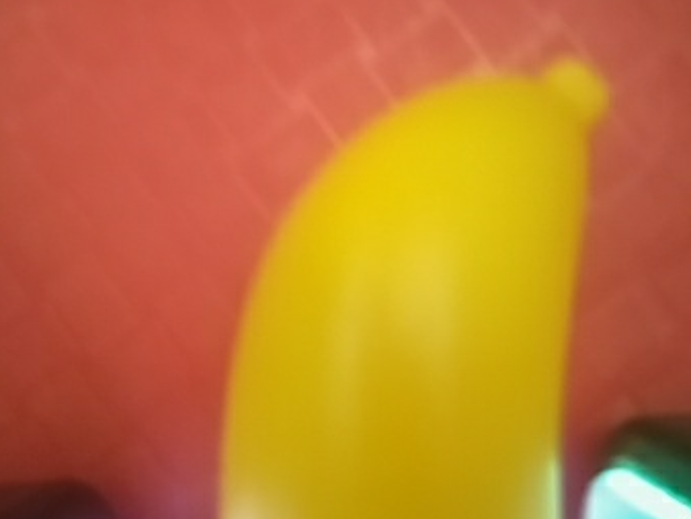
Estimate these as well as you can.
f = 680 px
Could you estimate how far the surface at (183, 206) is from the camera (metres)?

approximately 0.066m

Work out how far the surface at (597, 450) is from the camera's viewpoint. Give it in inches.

approximately 2.4in

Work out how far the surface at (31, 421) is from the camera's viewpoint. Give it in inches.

approximately 2.6in

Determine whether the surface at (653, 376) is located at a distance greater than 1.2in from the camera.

yes

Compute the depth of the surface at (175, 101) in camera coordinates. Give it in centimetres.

approximately 6.7cm

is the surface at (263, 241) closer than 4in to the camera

yes

